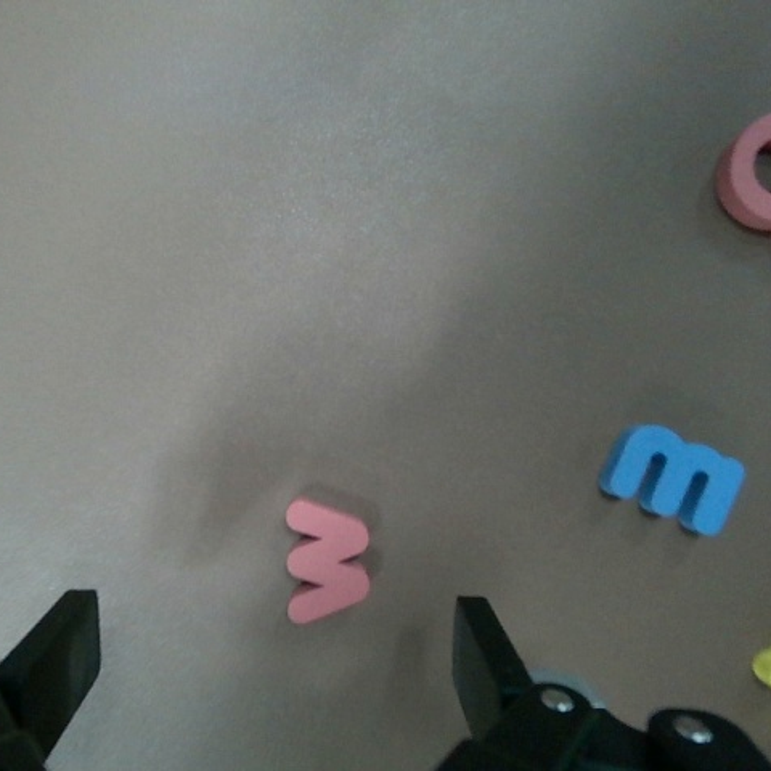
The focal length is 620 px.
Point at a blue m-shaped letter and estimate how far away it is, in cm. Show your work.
Position in the image: (673, 474)
Opposite edges: (612, 451), (735, 504)
Size in pixels = √((735 − 612)² + (504 − 451)²) = 134 px
True size ≈ 3.9 cm
Distance = focal length × true size ÷ size in pixels = 620 × 3.9 ÷ 134 = 18.0 cm
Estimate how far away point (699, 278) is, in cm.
19.1
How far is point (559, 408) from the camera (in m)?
0.191
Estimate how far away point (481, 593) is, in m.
0.191
